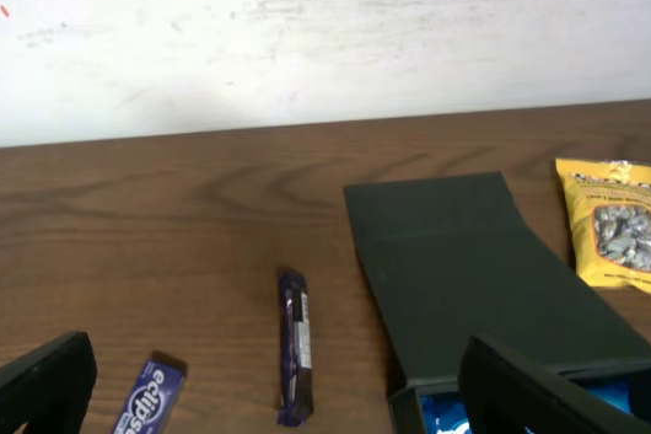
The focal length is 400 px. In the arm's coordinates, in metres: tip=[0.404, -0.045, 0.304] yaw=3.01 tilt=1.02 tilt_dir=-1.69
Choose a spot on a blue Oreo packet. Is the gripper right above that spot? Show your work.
Blue Oreo packet: pixel (444, 408)
Spot straight below the gripper: below the image
Gap right in the image: about 0.139 m
Gap up in the image: about 0.016 m
Image right, in the arm's axes = (cos(yaw), sin(yaw)) = (cos(3.01), sin(3.01)) = (-0.991, 0.131)
Image up, in the arm's axes = (-sin(yaw), cos(yaw)) = (-0.131, -0.991)
Move = gap right * image right + gap up * image up = 0.139 * (-0.991, 0.131) + 0.016 * (-0.131, -0.991) = (-0.140, 0.002) m
Goal = tip + move = (0.404, -0.045) + (-0.140, 0.002) = (0.264, -0.043) m
Length of the move = sqrt((-0.140)^2 + 0.002^2) = 0.140 m
Lined up (within 0.02 m)? 0.140 >= 0.02, so no
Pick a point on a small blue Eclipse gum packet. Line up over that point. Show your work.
Small blue Eclipse gum packet: pixel (160, 382)
Spot straight below the gripper: below the image
Gap right in the image: about -0.107 m
Gap up in the image: about 0.040 m
Image right, in the arm's axes = (cos(yaw), sin(yaw)) = (cos(3.01), sin(3.01)) = (-0.991, 0.131)
Image up, in the arm's axes = (-sin(yaw), cos(yaw)) = (-0.131, -0.991)
Move = gap right * image right + gap up * image up = -0.107 * (-0.991, 0.131) + 0.040 * (-0.131, -0.991) = (0.101, -0.054) m
Goal = tip + move = (0.404, -0.045) + (0.101, -0.054) = (0.505, -0.099) m
Length of the move = sqrt(0.101^2 + (-0.054)^2) = 0.115 m
Lined up to begin with (within 0.02 m)? 0.115 >= 0.02, so no
